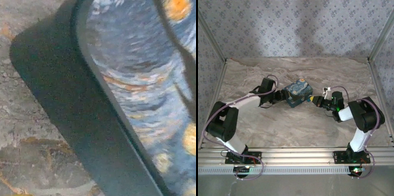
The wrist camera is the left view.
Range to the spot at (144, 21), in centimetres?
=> 8.7 centimetres.
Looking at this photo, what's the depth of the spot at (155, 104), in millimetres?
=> 91 millimetres.
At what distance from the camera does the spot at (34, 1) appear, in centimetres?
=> 14.7 centimetres.
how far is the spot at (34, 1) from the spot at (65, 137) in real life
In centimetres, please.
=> 7.0 centimetres.
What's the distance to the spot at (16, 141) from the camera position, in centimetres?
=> 14.4 centimetres.
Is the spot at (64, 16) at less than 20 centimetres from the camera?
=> Yes.
